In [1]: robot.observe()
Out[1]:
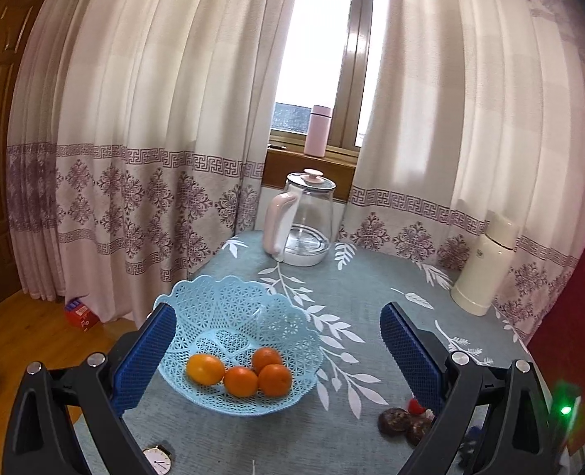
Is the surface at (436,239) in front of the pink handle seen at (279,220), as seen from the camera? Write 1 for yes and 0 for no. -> 0
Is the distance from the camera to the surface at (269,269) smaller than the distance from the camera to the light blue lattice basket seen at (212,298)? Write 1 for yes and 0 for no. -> 0
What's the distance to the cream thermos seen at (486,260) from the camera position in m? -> I'd estimate 0.477 meters.
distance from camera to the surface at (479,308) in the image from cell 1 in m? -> It's 0.496 meters away.
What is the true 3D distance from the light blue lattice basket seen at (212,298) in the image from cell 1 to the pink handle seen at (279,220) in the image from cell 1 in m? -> I get 0.217 meters.
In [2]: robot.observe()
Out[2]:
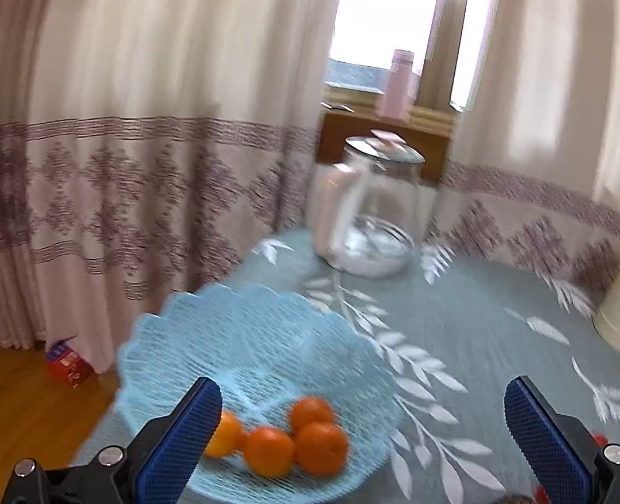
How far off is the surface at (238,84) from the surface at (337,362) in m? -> Roughly 0.586 meters in a straight line.
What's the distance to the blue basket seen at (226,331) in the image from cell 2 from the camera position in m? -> About 0.325 meters.
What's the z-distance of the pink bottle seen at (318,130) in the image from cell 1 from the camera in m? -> That's 0.719 meters.
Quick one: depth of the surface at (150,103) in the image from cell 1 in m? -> Its depth is about 0.619 meters.
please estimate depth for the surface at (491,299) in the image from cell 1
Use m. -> Roughly 0.492 meters.
